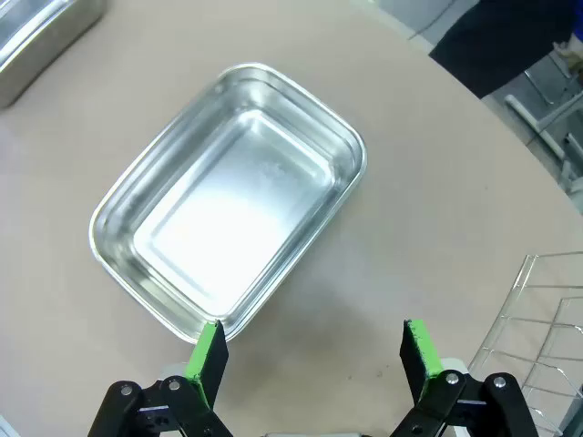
**Tell me if pixel (498, 401) is beyond 130 mm from the camera.**
no

**How far is it from pixel (73, 127) over to pixel (494, 110) in mm? Leave out the unit.**
1717

**Using depth, how far is pixel (495, 177) from pixel (386, 142) in mm? Leave out the unit.**
129

**Of pixel (494, 110) and pixel (386, 142), which is a longer way from the camera?**
pixel (494, 110)

**Between pixel (449, 380) and pixel (73, 127), which is nearer the lens?**
pixel (449, 380)

